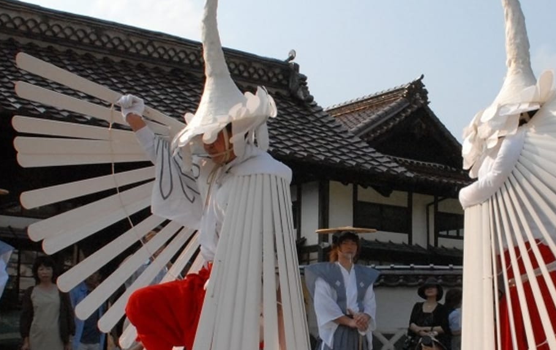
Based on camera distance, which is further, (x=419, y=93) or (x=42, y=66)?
(x=419, y=93)

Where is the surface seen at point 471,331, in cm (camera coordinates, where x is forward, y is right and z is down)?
(309, 68, 56)

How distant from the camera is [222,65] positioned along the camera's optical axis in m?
4.44

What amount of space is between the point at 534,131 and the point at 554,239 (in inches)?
15.8

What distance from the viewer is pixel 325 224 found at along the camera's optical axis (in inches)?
482

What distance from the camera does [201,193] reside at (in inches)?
178

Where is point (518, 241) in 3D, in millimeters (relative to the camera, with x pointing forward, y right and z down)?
(2955, 818, 226)

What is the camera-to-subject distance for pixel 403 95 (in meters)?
17.7

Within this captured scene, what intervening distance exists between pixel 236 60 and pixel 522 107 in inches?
412

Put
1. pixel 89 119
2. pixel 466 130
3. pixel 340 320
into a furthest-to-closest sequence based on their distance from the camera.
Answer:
pixel 89 119 > pixel 340 320 > pixel 466 130

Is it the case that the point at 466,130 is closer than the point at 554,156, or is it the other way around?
the point at 554,156

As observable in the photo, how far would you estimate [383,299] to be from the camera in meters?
10.3

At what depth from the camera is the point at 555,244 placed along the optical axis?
9.55ft

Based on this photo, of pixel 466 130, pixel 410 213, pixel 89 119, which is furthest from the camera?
pixel 410 213

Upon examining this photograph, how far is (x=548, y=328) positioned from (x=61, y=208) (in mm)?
8468

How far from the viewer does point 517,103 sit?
3.14 m

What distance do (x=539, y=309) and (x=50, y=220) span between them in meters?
2.77

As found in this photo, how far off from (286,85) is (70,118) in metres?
5.03

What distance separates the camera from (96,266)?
4.87 m

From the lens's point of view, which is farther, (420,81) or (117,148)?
(420,81)

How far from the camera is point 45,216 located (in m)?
11.1

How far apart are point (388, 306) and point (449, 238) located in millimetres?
4932

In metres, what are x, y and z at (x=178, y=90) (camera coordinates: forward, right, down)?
(12.20, -1.29, -1.12)
